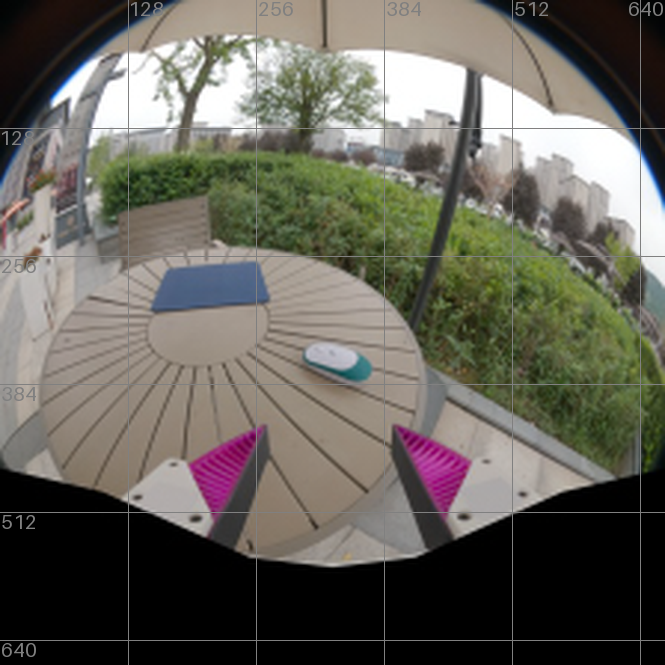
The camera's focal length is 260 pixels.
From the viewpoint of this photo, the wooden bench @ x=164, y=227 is 940 mm away.
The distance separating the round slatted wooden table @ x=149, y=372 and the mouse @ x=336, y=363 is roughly 284 mm.
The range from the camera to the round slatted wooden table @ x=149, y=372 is 312 mm.
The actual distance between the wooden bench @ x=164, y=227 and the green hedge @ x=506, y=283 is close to 1898 mm.
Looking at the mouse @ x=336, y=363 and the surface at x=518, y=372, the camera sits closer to the mouse @ x=336, y=363.
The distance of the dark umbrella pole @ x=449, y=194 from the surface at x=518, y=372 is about 1269 mm.
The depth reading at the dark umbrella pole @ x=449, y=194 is 722 mm.
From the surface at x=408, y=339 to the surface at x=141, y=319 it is 528 mm.
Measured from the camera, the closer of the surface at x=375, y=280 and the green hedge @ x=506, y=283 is the green hedge @ x=506, y=283.
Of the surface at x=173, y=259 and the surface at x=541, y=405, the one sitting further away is the surface at x=541, y=405.
